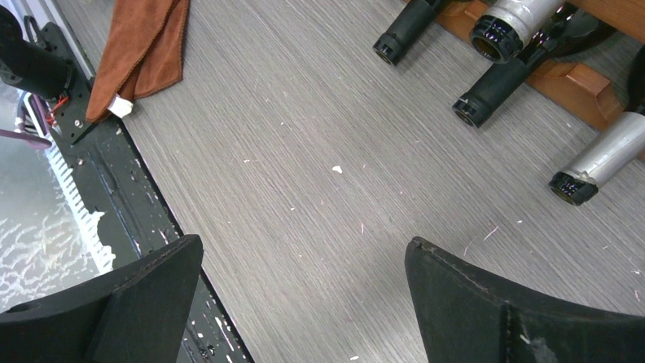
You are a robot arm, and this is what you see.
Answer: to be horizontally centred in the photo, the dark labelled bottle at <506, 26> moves left.
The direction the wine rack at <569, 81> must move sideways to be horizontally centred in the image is left.
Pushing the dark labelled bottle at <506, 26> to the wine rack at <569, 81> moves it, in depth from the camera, farther
